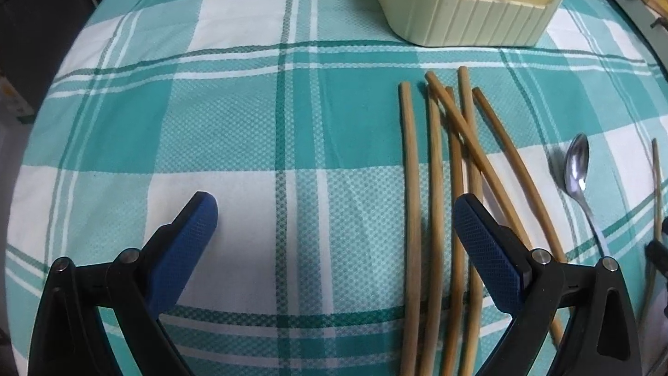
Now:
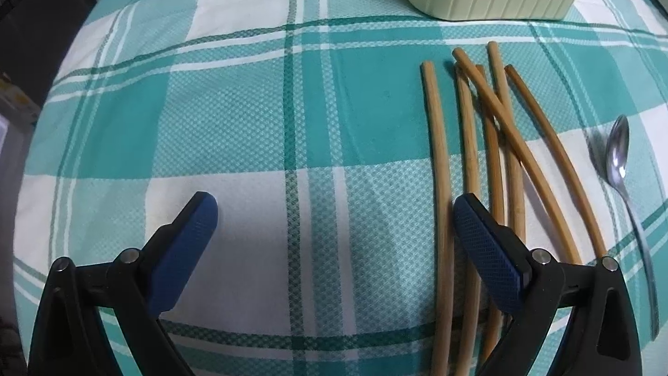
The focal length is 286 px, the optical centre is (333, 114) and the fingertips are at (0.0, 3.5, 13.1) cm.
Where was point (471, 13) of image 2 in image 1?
[446, 40]
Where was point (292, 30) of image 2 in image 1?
[285, 49]
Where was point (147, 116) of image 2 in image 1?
[150, 117]
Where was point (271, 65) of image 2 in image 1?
[265, 79]
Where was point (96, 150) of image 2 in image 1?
[99, 145]
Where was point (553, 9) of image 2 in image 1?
[523, 37]
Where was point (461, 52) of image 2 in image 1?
[433, 76]
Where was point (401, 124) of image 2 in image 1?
[377, 135]
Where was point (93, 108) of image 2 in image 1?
[96, 106]
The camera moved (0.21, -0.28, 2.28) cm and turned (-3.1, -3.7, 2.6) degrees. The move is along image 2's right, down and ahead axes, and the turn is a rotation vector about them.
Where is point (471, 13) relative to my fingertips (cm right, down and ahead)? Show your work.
Match in image 1: (446, 40)
Lens distortion: too large to triangulate
Depth ≈ 16.4 cm
Right of the camera ≈ 9.1 cm
Down from the camera ≈ -6.7 cm
Offset = (right, down, depth) - fingertips = (9.1, -6.7, 16.4) - (0.0, 3.5, 13.1) = (9.1, -10.2, 3.3) cm
Would the fingertips close on that exact spot? no
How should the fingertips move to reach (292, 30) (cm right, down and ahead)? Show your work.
Match in image 1: (285, 49)
Lens distortion: small
Corrected for the turn = (285, 49) rotated by (3.1, 3.7, -2.6) degrees = (300, 35)
Shift in x = 300 - 292 = 8 px, too small to triangulate
Depth ≈ 17.3 cm
Right of the camera ≈ -2.6 cm
Down from the camera ≈ -5.3 cm
Offset = (right, down, depth) - fingertips = (-2.6, -5.3, 17.3) - (0.0, 3.5, 13.1) = (-2.6, -8.8, 4.2) cm
Would the fingertips close on that exact spot? no
